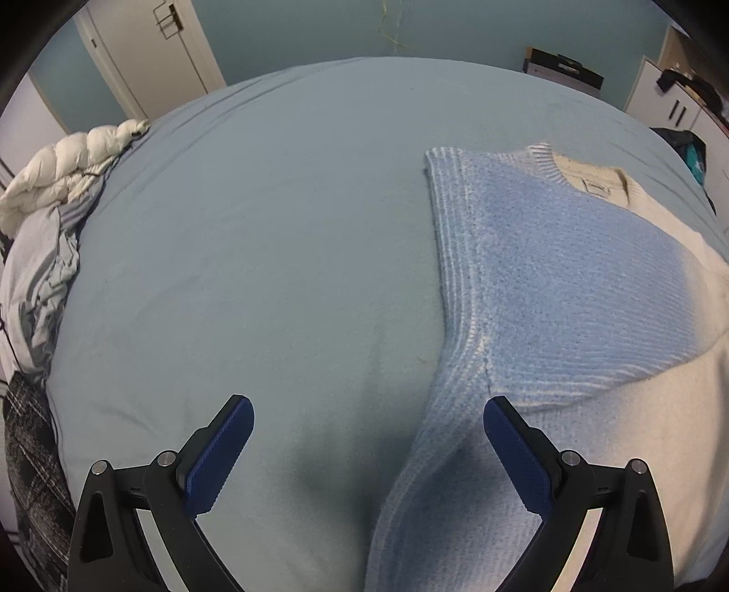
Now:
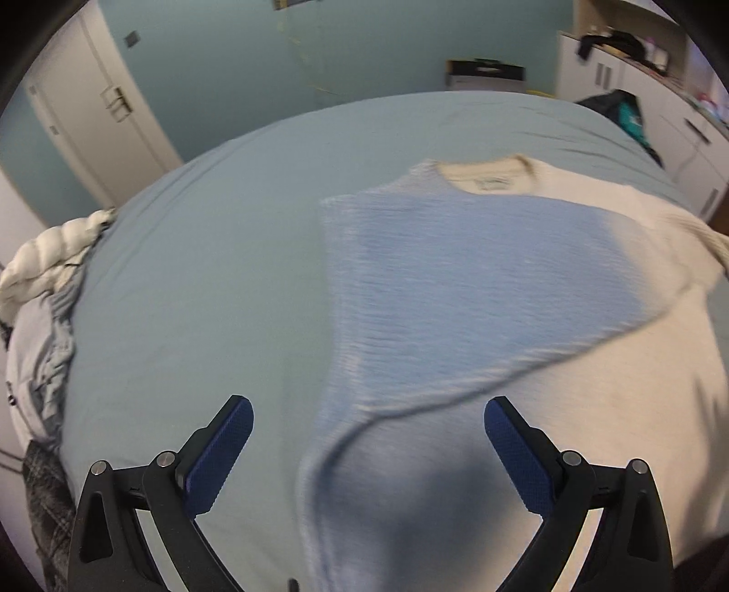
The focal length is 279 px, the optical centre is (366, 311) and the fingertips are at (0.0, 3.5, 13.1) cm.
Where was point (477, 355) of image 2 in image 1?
[589, 360]
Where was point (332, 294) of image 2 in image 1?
[449, 257]
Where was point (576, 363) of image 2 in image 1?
[646, 387]
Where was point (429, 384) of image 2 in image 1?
[555, 383]
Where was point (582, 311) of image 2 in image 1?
[660, 337]
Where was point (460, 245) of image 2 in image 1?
[574, 241]
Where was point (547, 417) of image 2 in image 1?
[620, 439]
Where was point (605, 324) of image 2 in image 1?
[673, 352]
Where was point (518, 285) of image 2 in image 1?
[618, 296]
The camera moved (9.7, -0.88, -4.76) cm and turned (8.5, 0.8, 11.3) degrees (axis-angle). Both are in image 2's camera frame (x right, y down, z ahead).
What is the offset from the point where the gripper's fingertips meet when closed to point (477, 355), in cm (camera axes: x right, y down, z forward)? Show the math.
Same point in image 1: (589, 360)
Lens distortion: too large to triangulate
Depth by eye ~ 22.5 cm
Right of the camera ~ 9.6 cm
Down from the camera ~ 3.8 cm
Offset = (right, down, depth) - fingertips = (9.6, 3.8, 22.5) - (0.0, 3.5, 13.1) = (9.6, 0.3, 9.4) cm
Would closing now pinch that exact spot? no
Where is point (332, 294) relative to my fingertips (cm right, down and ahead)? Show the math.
Same point in image 1: (449, 257)
Lens distortion: small
With the camera's turn undone = (449, 257) rotated by (-8.5, -0.8, -11.3) degrees = (435, 285)
Disparity in x = 435 - 332 = 103 px
Pixels from centre = 435 - 366 = 69 px
Depth = (focal length * move right - pixels from centre * move ahead) / disparity = (279 * 9.7 - 69 * (-4.76)) / 103 = (2706.3 - (-328.44)) / 103 = 3034.74 / 103 = 29.5 cm
Right of the camera = (x - centre x) * depth / focal length = (332 - 366) * 29.5 / 279 = -3.6 cm
Down from the camera = (y - centre y) * depth / focal length = (294 - 311) * 29.5 / 279 = -1.8 cm
Offset = (right, down, depth) - fingertips = (-3.6, -1.8, 29.5) - (0.0, 3.5, 13.1) = (-3.6, -5.3, 16.4) cm
Would closing now pinch that exact spot? no
